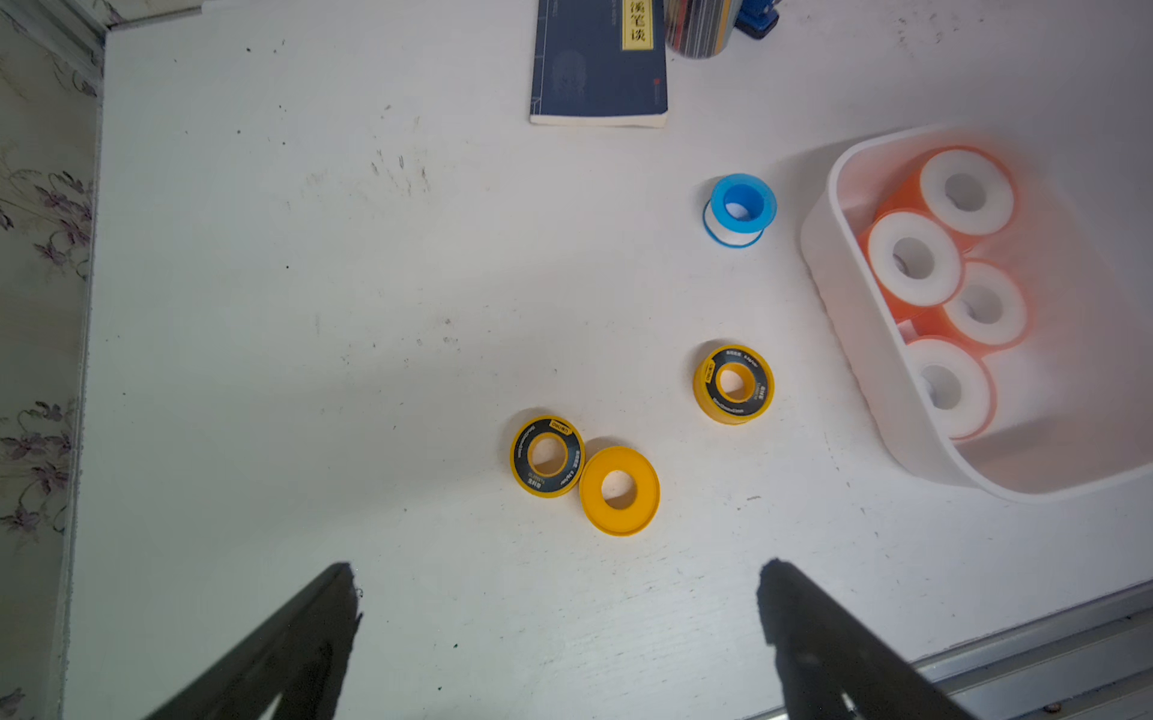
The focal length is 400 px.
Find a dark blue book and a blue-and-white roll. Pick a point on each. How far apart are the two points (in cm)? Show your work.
Dark blue book: pixel (598, 68), depth ≈ 39.1 cm
Blue-and-white roll: pixel (742, 203), depth ≈ 35.5 cm
Difference across the image ≈ 18.4 cm
Depth difference = 39.1 - 35.5 = 3.6 cm
Distance = sqrt(difference across the image^2 + depth difference^2) = sqrt(18.4^2 + 3.6^2) = 18.7 cm
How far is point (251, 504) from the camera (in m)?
0.298
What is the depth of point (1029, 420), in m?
0.304
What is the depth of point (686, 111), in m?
0.388
